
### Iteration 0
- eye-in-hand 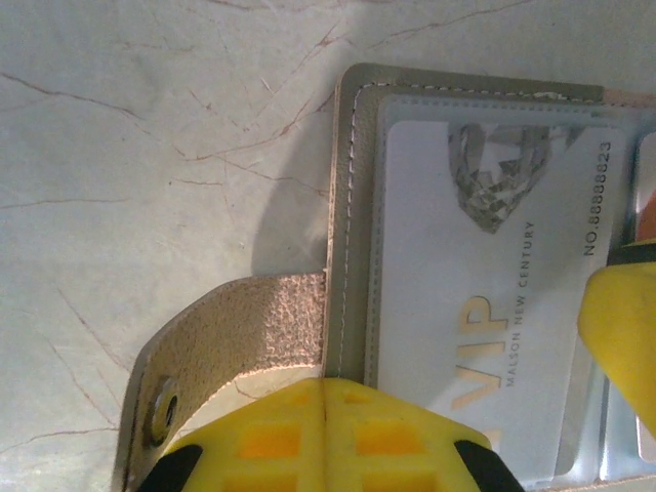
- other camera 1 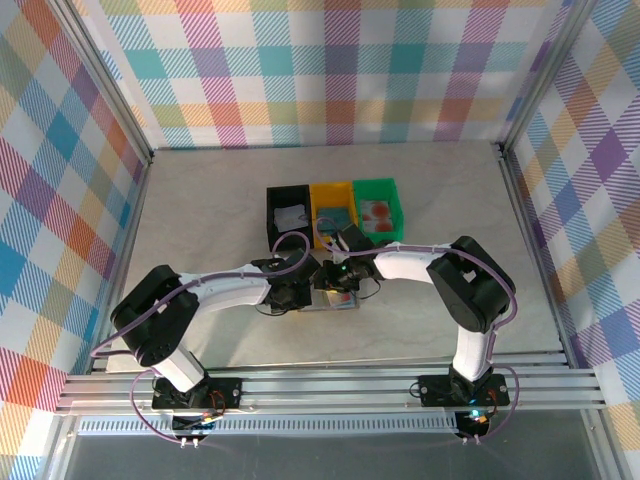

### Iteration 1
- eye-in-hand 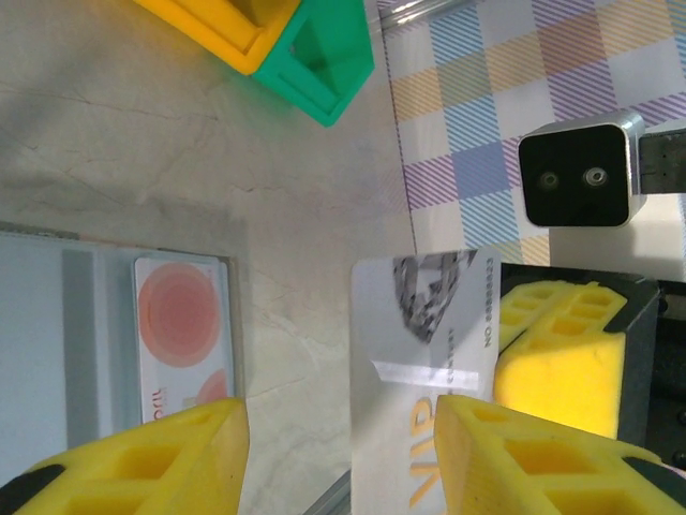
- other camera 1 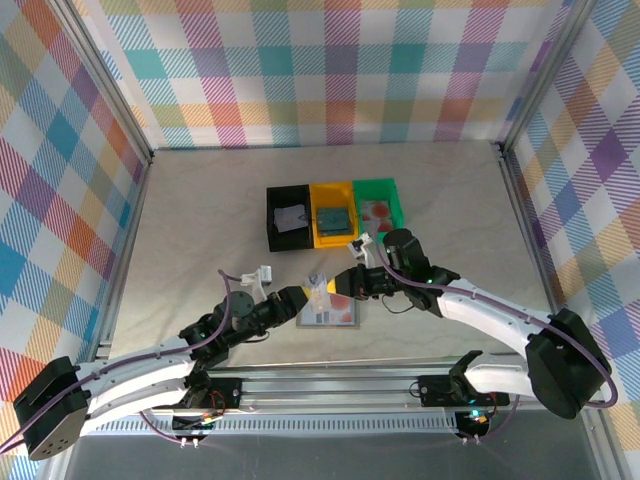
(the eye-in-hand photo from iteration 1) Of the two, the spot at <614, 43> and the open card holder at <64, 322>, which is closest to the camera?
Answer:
That's the open card holder at <64, 322>.
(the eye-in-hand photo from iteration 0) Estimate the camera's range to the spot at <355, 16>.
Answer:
It's roughly 3.0 inches from the lens.
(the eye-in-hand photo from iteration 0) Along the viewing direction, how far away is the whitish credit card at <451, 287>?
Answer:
3.3 inches, roughly.
